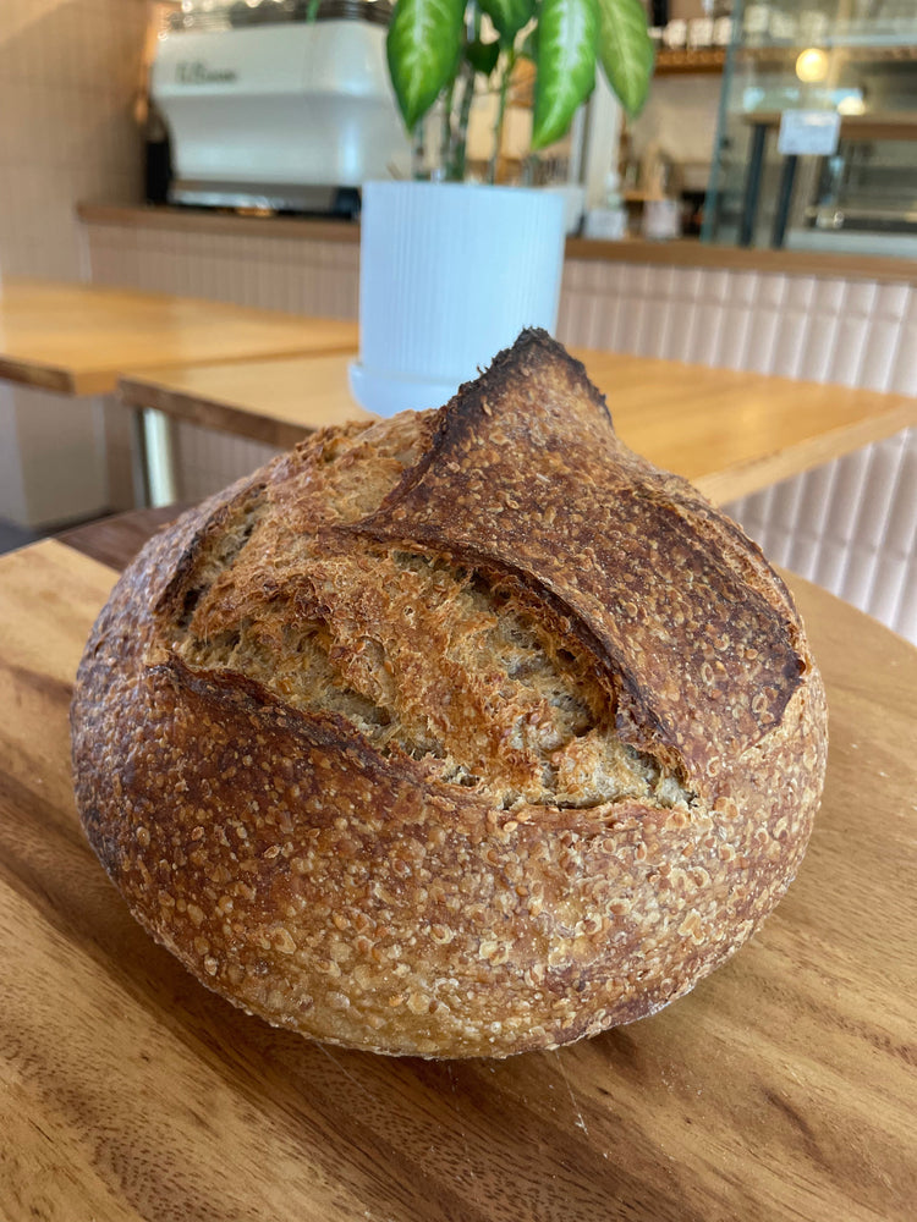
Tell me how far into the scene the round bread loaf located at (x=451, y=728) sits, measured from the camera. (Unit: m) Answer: It's roughly 0.428 m from the lens.
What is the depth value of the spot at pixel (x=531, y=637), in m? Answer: That's 0.447 m.
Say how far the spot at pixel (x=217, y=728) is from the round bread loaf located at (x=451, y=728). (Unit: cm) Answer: That's roughly 7.8 cm.
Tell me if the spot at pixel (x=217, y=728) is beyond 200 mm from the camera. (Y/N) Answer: Y.
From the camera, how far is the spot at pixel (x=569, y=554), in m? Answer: The depth is 0.443 m.
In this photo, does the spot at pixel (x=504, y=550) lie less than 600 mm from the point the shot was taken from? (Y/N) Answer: Y.
